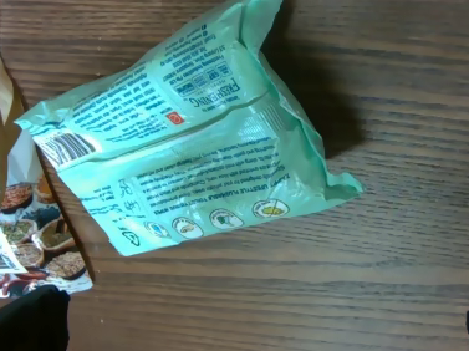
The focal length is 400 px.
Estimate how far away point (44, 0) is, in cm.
15.1
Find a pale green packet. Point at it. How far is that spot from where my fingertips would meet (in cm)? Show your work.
Where the fingertips would meet: at (276, 308), depth ≈ 9.5 cm
Pale green packet: at (179, 142), depth ≈ 13.9 cm
Forward = object depth − fingertip depth = 13.9 − 9.5 = 4.4 cm
Right of the fingertips ≈ -3.3 cm
Down from the fingertips ≈ -4.1 cm
Straight-line distance = √(forward² + right² + down²) = √(4.4² + (-3.3)² + (-4.1)²) = 6.9 cm
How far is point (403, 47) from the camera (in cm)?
13.1
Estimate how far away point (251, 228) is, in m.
0.18
